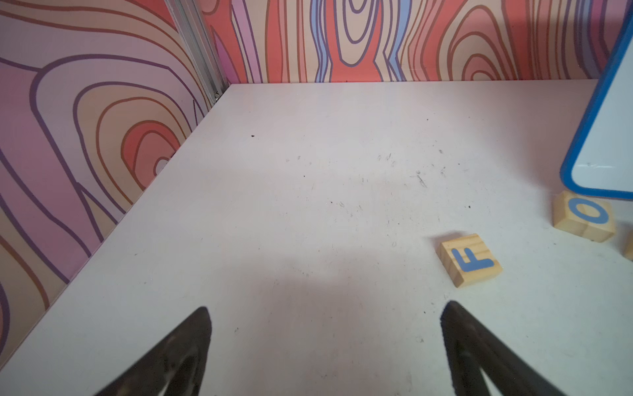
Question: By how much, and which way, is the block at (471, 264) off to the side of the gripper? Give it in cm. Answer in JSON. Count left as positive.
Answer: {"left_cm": -10.9}

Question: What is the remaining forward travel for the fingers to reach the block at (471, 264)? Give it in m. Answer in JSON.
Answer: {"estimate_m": 0.056}

